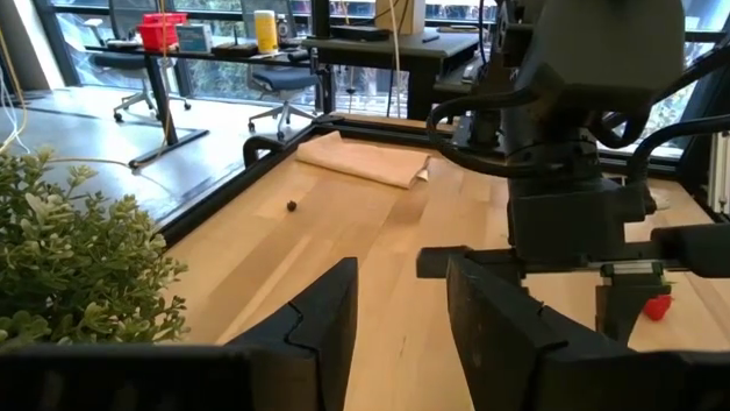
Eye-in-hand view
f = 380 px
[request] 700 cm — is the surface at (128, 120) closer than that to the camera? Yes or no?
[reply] yes
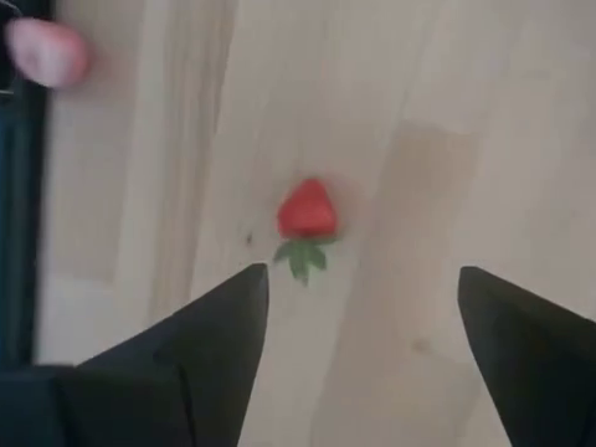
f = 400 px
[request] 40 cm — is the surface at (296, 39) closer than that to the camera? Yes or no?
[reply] yes
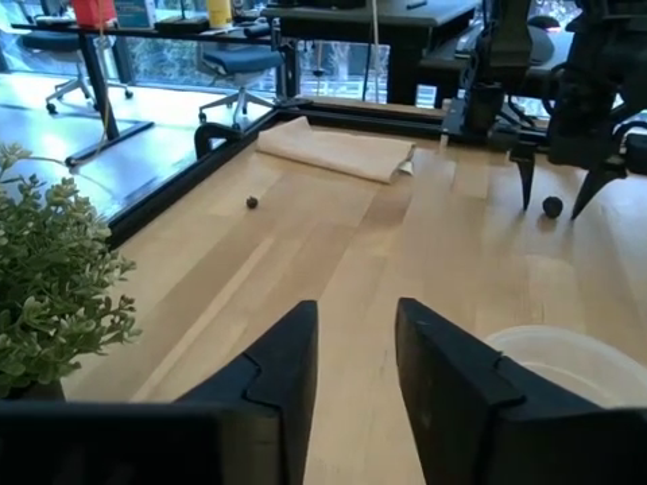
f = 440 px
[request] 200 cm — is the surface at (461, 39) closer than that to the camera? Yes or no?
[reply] yes
